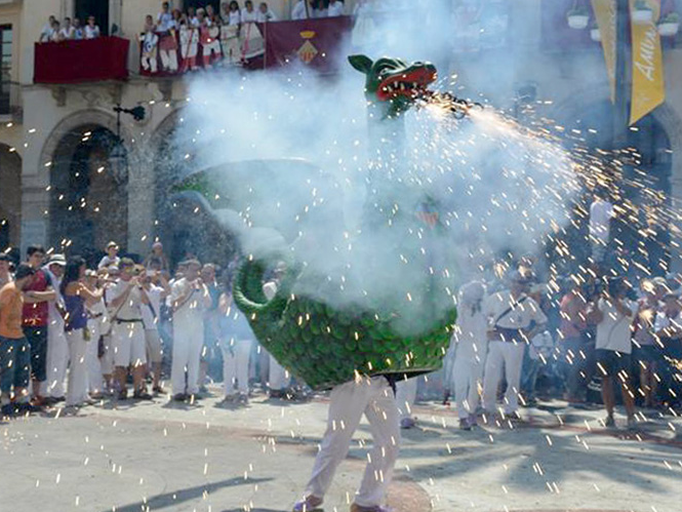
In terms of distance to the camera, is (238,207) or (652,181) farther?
(652,181)

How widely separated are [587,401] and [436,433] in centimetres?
317

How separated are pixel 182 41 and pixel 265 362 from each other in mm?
9661

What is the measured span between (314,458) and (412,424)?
2.06 m

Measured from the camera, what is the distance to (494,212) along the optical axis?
648 inches

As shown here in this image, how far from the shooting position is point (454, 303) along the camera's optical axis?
20.1 ft

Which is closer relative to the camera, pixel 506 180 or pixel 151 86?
pixel 506 180

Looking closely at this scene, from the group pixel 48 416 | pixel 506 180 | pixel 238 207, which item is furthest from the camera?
pixel 506 180

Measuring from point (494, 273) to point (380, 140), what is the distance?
5.92 meters

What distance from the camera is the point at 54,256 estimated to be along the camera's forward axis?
11975 mm

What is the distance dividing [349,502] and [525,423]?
4398mm

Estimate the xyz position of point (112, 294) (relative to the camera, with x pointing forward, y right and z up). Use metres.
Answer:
(12.60, -2.72, -0.46)

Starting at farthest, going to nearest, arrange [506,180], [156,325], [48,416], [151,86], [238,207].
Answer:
[151,86] → [506,180] → [156,325] → [48,416] → [238,207]

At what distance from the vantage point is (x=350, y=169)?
632cm

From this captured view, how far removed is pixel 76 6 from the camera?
2361cm

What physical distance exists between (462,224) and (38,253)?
20.6 feet

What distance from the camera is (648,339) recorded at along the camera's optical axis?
1216 cm

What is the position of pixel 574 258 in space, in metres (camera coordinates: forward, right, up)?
(15.91, 3.46, -0.03)

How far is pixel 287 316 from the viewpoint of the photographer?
239 inches

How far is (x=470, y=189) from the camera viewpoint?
16745mm

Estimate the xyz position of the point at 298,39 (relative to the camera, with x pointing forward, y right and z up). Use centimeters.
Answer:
(1941, -77, 396)

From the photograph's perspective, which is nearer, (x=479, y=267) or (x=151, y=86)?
(x=479, y=267)

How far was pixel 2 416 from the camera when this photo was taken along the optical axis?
10632 millimetres
